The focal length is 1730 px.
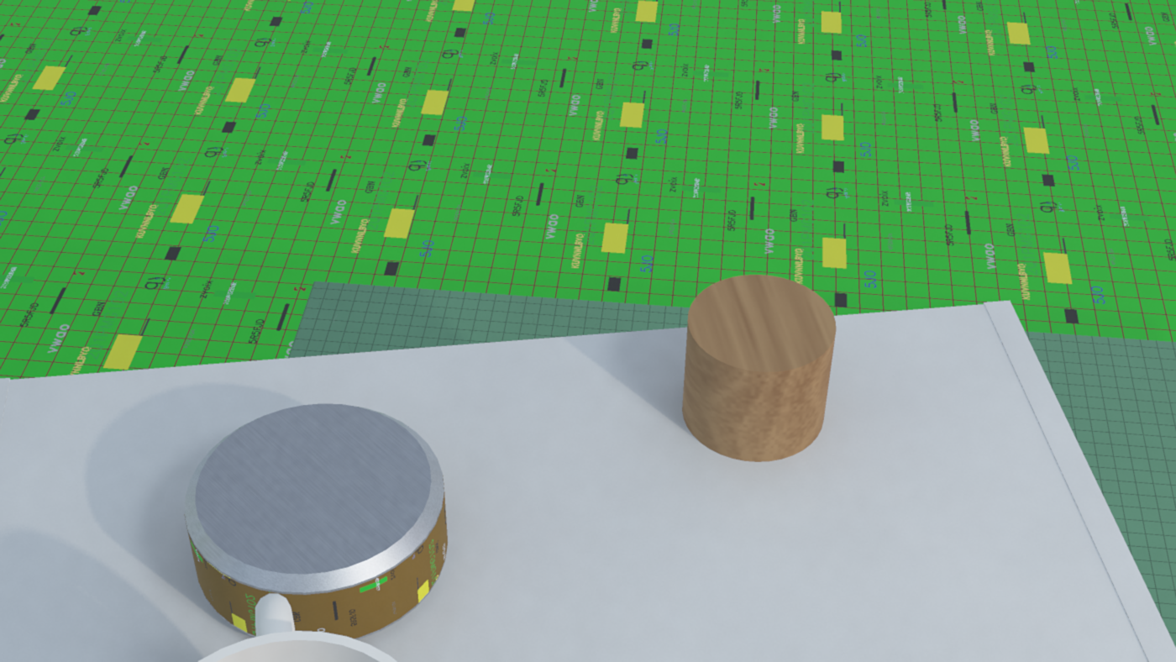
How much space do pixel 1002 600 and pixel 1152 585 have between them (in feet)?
1.661

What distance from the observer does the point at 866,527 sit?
0.603 m

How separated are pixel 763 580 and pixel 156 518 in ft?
0.694

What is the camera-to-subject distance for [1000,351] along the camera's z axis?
67.3 centimetres

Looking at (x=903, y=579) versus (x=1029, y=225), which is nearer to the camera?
(x=903, y=579)

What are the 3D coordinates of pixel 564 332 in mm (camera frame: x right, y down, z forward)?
(-17, 1, 1208)

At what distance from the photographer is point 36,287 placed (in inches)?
86.06

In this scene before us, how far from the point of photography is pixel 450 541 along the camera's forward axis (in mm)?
597

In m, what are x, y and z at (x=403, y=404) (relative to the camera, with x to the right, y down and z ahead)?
(-0.069, 0.028, 0.648)

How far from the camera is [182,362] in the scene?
208.3 cm

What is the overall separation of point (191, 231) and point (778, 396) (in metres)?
1.776

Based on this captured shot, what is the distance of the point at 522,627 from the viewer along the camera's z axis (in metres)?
0.569

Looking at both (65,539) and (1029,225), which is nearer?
(65,539)

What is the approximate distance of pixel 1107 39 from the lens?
2650mm

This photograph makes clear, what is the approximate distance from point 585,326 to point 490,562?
629 mm

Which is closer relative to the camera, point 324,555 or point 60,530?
point 324,555

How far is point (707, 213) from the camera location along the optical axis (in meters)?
2.313
